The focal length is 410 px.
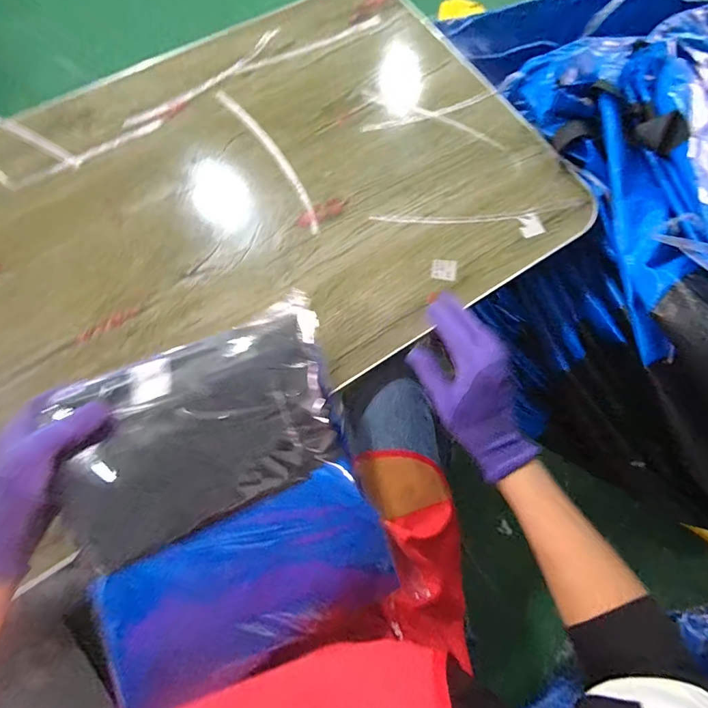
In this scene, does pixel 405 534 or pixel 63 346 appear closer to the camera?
pixel 405 534

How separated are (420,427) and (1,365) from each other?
48.7cm

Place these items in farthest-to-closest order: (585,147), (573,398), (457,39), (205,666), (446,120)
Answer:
(457,39) → (573,398) → (446,120) → (585,147) → (205,666)

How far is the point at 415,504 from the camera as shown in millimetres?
473

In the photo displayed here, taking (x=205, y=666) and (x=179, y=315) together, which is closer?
(x=205, y=666)

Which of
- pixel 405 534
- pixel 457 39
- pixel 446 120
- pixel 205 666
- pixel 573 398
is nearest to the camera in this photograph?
pixel 205 666

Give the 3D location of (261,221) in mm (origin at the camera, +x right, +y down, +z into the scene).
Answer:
(-117, -177, 538)

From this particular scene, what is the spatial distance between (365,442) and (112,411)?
0.827 ft

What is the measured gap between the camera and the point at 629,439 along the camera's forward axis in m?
0.588

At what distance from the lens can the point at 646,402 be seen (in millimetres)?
546

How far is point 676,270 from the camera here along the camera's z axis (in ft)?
1.363

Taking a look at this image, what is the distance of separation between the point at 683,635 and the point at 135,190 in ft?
3.863

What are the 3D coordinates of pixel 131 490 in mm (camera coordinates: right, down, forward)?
(-187, 114, 379)

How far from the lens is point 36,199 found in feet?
1.889

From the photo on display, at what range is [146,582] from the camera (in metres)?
0.350

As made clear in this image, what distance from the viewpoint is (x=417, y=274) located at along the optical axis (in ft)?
1.668

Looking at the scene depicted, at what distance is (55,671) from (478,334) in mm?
776

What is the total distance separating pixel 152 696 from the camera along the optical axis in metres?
0.347

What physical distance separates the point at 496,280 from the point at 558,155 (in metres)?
0.218

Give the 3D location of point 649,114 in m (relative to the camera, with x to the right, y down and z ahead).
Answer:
(0.390, -0.316, 0.482)

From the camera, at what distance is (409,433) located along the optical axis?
1.608 feet

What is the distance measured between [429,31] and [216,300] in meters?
0.565

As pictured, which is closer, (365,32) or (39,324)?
(39,324)
